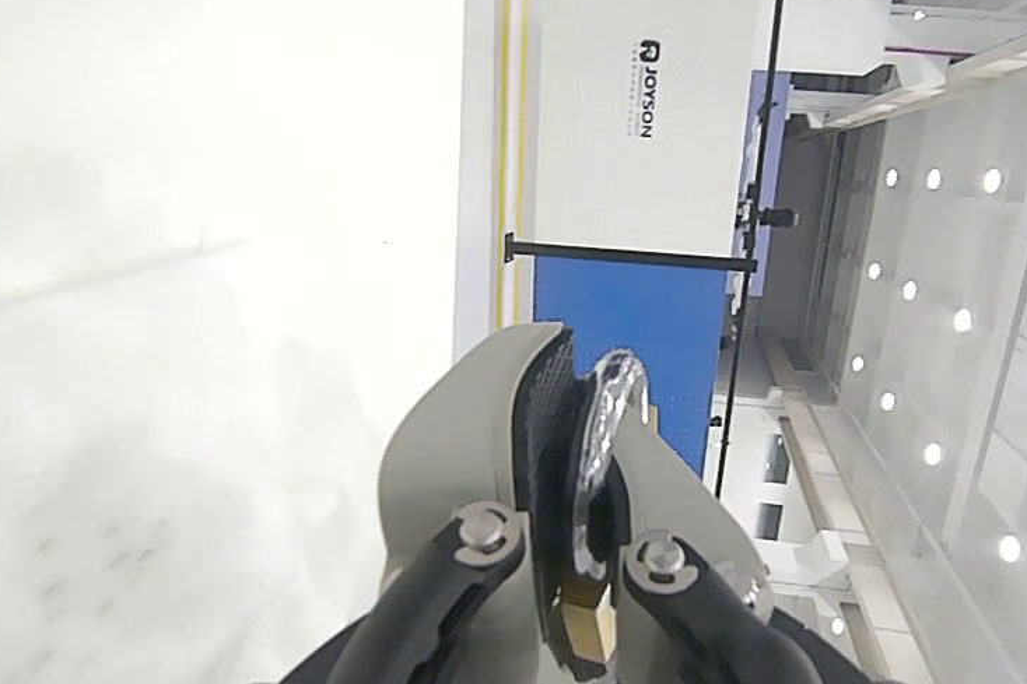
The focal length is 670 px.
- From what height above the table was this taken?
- about 8 inches
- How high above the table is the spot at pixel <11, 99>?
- about 0 inches
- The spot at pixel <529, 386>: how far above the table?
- about 7 inches
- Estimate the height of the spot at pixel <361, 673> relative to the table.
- about 7 inches
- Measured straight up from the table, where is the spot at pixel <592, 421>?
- about 8 inches
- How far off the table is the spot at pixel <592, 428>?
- about 8 inches
